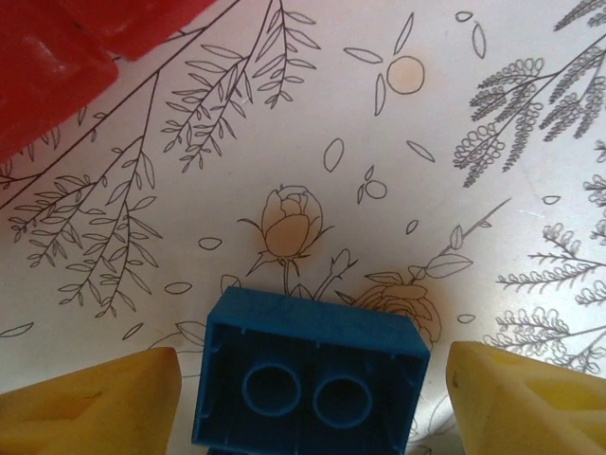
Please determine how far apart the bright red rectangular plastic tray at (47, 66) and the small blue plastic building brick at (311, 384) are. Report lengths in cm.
The Euclidean distance from the bright red rectangular plastic tray at (47, 66) to the small blue plastic building brick at (311, 384) measures 8.1 centimeters.

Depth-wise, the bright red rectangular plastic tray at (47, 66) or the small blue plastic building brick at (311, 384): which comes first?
In the depth comparison of the bright red rectangular plastic tray at (47, 66) and the small blue plastic building brick at (311, 384), the closer one is the bright red rectangular plastic tray.

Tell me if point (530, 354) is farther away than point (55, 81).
yes

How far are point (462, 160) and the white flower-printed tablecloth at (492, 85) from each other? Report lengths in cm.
The distance from point (462, 160) to the white flower-printed tablecloth at (492, 85) is 1.9 centimeters.

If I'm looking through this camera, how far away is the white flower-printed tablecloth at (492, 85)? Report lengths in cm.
The white flower-printed tablecloth at (492, 85) has a depth from the camera of 8.9 centimeters.

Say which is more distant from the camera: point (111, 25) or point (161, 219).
Of the two, point (111, 25) and point (161, 219), the farther is point (161, 219).

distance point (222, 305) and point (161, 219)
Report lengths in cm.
From point (222, 305) to point (161, 219) it is 3.1 centimeters.

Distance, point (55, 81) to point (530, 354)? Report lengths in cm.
Point (55, 81) and point (530, 354) are 12.7 centimeters apart.

